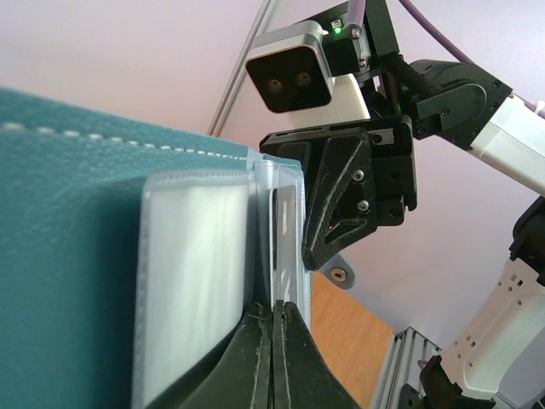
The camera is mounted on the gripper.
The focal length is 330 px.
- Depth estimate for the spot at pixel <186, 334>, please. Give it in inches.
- Maybe 2.7 inches.
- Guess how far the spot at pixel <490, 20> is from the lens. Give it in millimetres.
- 647 millimetres from the camera.
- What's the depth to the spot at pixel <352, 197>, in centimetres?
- It's roughly 20.3 centimetres from the lens.
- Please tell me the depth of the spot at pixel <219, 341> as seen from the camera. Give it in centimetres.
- About 8.0 centimetres from the camera.
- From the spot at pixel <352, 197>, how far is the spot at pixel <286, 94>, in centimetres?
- Estimated: 7.4 centimetres.
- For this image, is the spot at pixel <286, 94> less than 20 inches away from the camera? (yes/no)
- yes
